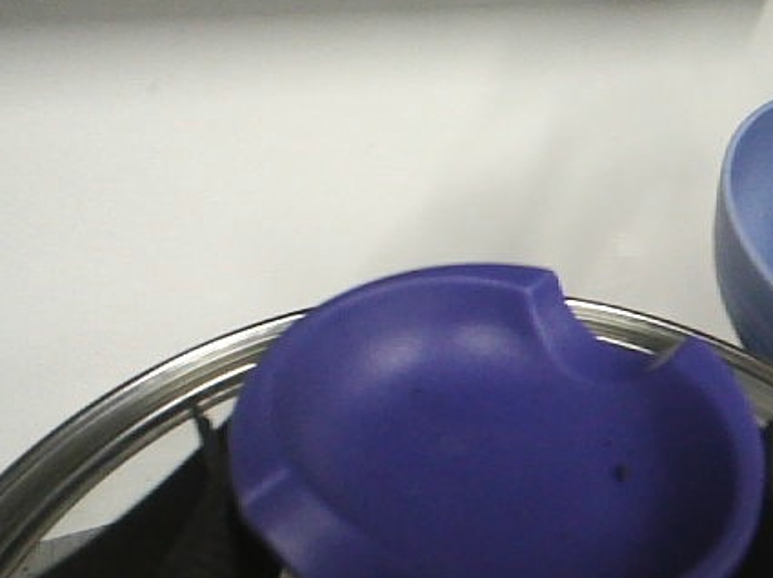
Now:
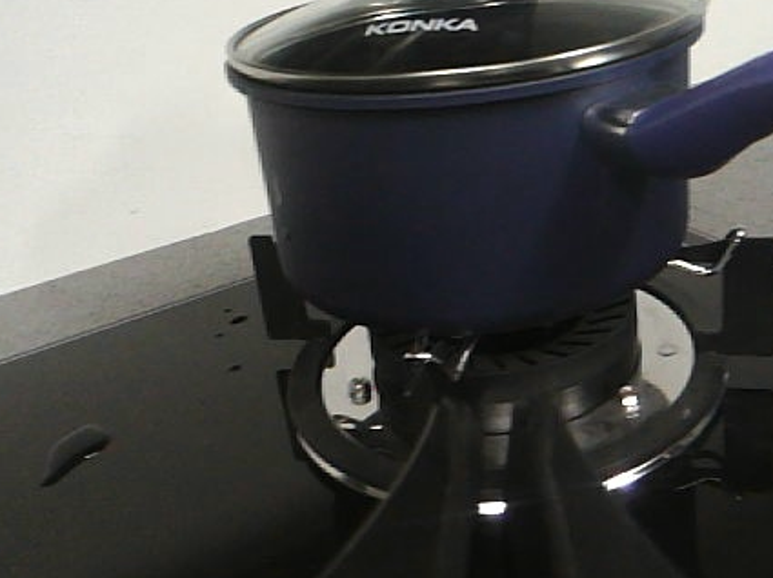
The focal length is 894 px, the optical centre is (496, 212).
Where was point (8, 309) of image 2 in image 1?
hidden
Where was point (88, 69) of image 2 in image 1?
[316, 291]
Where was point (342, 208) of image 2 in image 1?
out of view
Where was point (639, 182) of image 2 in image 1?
out of view
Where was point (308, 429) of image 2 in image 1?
out of view
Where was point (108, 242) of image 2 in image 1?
hidden
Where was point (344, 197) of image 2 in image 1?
out of view
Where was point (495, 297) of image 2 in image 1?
out of view
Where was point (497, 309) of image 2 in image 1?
out of view
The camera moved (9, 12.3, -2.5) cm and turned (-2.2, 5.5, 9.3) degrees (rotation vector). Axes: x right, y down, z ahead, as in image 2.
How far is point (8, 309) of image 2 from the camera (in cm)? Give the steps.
In image 1: hidden, so can't triangulate
Depth ≈ 49.0 cm
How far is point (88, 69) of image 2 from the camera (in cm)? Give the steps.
In image 1: (316, 291)
Lens distortion: small
Without the rotation = (316, 291) rotated by (2.2, -5.5, -9.3) degrees = (239, 294)
Shift in y = 294 - 69 = 225 px
Pixels from centre = 294 - 212 = 82 px
Depth = (focal length * move down - pixels from centre * move ahead) / shift = (894 * 12.3 - 82 * (-2.5)) / 225 = (10996.2 - (-205)) / 225 = 11201.2 / 225 = 49.8 cm
